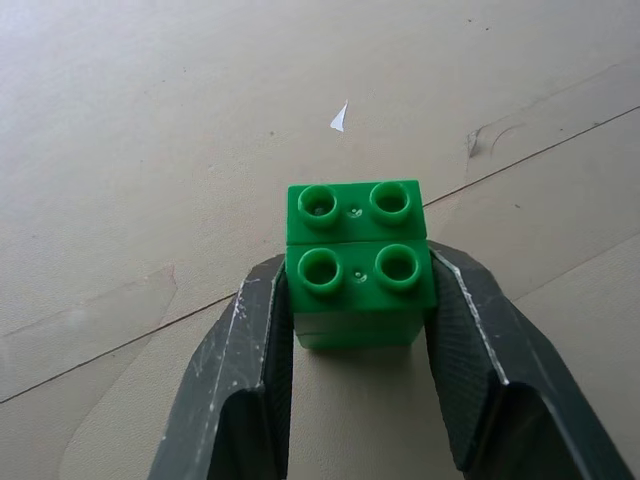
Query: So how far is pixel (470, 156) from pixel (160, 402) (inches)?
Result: Roughly 5.1 in.
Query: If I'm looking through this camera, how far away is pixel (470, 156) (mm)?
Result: The camera is 141 mm from pixel (470, 156).
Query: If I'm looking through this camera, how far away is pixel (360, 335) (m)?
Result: The camera is 0.102 m from pixel (360, 335).
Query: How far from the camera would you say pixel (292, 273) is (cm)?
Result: That's 8.8 cm.
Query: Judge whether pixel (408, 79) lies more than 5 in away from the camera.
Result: Yes.
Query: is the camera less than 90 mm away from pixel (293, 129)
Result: No.
